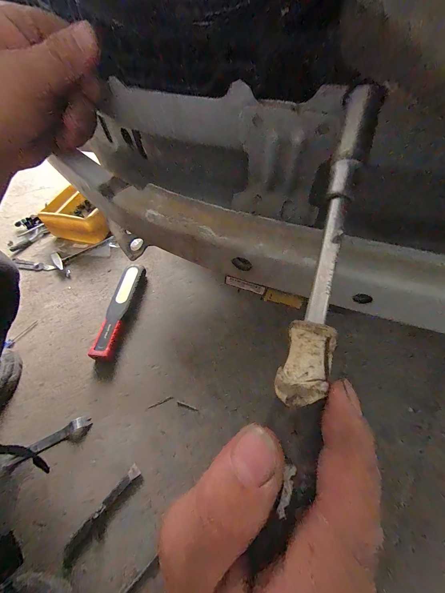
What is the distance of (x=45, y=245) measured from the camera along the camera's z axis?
0.871 m

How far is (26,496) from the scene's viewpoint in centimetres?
48.2

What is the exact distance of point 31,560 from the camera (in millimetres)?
424

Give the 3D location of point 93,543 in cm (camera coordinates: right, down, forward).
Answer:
(-23.0, 43.9, 43.8)

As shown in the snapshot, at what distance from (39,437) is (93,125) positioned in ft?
2.058

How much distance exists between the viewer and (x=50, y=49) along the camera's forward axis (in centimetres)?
15.8

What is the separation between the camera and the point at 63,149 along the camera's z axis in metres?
0.210

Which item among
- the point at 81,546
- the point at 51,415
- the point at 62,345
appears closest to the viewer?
the point at 81,546

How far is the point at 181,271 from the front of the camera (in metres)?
0.774

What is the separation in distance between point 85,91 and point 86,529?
25.81 inches

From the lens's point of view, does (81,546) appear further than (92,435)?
No

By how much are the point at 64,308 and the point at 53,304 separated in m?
0.042

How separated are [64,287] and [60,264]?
80 millimetres

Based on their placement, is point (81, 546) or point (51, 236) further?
point (51, 236)

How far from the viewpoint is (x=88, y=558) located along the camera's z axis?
42.6 centimetres

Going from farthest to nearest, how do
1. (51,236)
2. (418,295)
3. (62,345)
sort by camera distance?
1. (51,236)
2. (62,345)
3. (418,295)

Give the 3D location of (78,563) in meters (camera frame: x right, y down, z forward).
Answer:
(-0.246, 0.458, 0.421)

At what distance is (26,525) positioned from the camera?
1.499ft

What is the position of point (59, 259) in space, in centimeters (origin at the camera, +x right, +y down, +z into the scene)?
(-52.4, -12.0, 79.0)

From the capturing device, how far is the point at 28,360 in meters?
0.636

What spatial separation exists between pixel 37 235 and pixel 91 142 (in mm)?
871

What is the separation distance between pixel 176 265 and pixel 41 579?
2.303 ft

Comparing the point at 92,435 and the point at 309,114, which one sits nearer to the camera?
the point at 309,114
